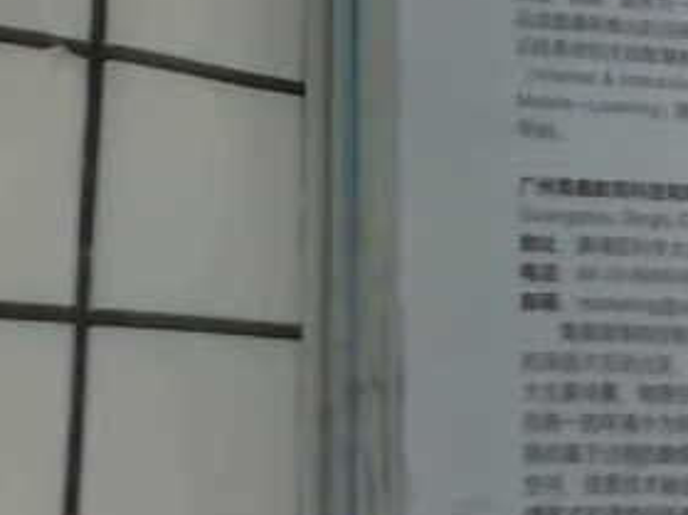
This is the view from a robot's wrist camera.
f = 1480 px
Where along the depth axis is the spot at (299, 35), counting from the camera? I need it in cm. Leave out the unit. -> 26.8
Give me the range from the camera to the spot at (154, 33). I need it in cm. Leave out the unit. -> 25.1
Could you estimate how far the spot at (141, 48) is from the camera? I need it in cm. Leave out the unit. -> 24.9
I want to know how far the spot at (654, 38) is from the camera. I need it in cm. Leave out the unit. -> 31.9
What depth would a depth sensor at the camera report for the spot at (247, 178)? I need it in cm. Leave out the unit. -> 25.5
